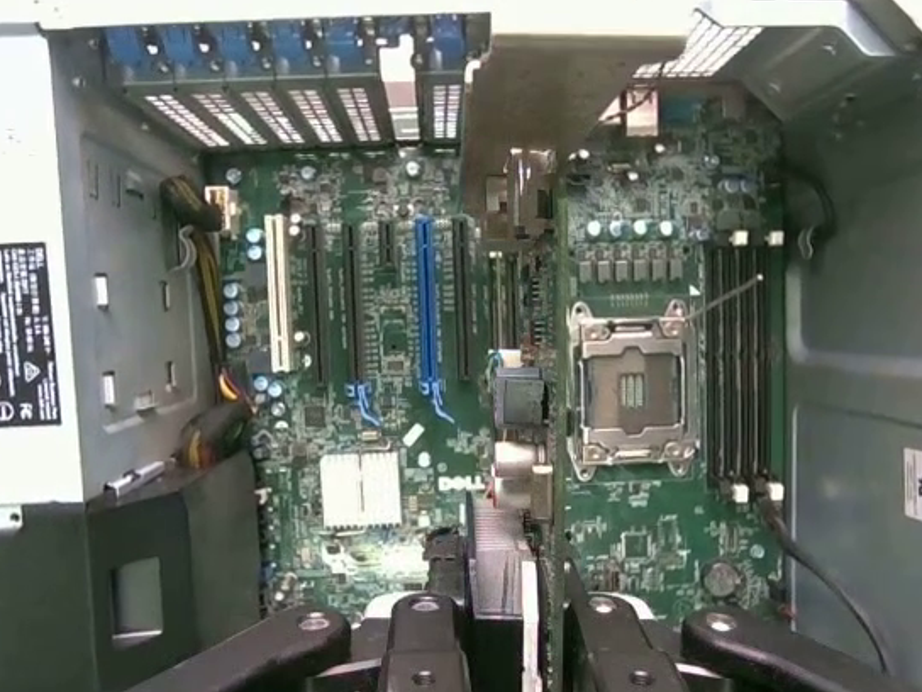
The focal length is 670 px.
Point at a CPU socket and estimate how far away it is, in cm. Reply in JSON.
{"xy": [634, 373], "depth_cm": 38.1}
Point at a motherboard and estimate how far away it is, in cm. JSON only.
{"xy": [419, 357], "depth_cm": 37.9}
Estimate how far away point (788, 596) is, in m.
0.390
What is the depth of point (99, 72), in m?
0.258
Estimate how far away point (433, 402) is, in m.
0.380
